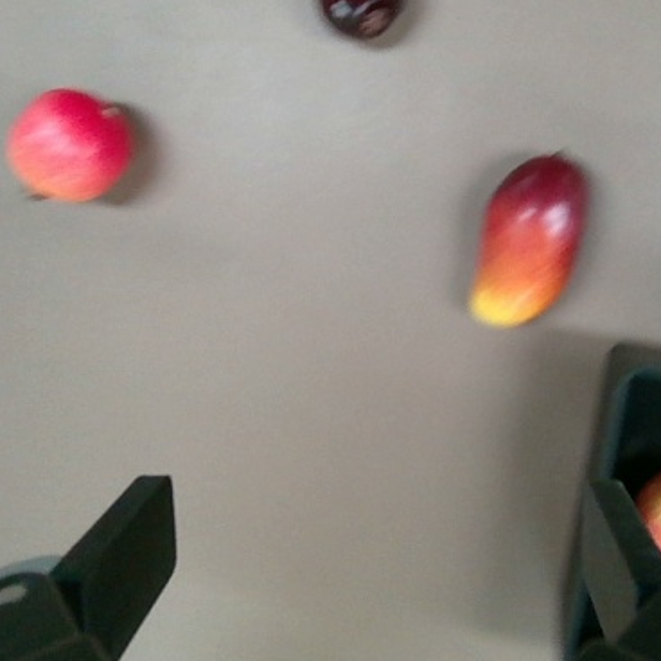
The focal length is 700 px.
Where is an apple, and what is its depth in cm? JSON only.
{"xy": [70, 141], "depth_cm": 47.2}
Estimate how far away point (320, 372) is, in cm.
53.6
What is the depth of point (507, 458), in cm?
52.7
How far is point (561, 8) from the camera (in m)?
0.48
